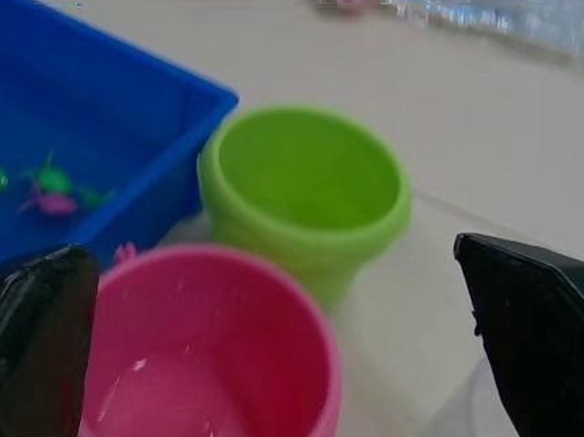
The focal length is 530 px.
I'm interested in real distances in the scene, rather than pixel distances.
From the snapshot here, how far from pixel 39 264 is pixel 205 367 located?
20.4 centimetres

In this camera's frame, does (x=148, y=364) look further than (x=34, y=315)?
Yes

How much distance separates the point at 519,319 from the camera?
7.9cm

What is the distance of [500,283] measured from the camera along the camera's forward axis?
8.5 centimetres

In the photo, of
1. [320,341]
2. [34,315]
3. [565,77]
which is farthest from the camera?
[565,77]

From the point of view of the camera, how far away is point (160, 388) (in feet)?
0.841

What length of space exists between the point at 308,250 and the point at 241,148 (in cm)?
8.5

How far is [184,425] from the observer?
24.9 centimetres

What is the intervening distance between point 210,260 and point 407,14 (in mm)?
527

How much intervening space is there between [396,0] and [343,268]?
492 mm

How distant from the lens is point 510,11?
69.1 cm

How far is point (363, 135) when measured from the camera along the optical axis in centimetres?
31.5

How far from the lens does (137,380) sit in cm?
25.5

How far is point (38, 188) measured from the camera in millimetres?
333

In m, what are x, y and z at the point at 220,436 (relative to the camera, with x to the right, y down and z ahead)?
(-0.035, 0.105, 0.249)

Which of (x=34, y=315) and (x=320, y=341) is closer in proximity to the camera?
(x=34, y=315)

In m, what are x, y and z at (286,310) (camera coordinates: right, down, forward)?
(-0.003, 0.041, 0.236)

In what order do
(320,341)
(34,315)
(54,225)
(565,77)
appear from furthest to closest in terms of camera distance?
(565,77) → (54,225) → (320,341) → (34,315)

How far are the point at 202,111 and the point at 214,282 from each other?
154mm

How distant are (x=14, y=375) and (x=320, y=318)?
174mm

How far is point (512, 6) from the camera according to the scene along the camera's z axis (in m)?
0.696

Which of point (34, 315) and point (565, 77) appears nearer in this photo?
point (34, 315)

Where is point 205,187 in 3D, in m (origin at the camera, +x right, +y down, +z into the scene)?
(-0.044, -0.016, 0.269)
